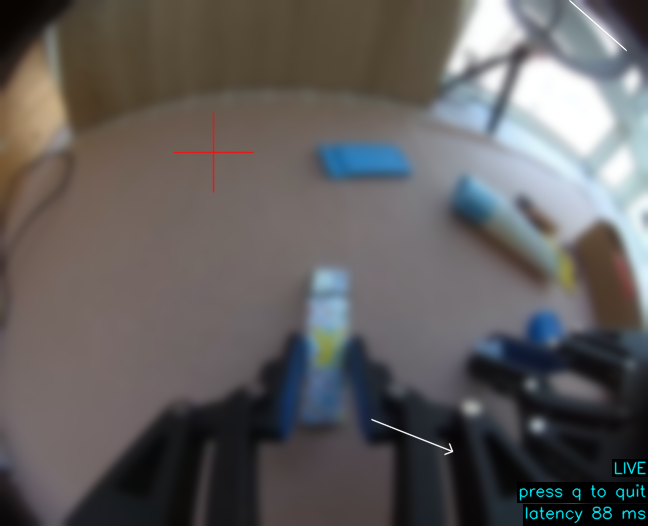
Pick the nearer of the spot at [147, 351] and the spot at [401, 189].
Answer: The spot at [147, 351]
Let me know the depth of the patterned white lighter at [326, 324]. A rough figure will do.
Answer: About 12 cm
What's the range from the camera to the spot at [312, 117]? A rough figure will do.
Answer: About 21 cm
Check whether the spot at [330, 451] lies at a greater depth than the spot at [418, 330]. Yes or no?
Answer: No
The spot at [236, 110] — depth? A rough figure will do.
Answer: About 21 cm
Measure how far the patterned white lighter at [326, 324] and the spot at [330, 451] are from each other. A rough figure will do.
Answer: About 7 cm
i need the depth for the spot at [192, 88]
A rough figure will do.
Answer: About 21 cm
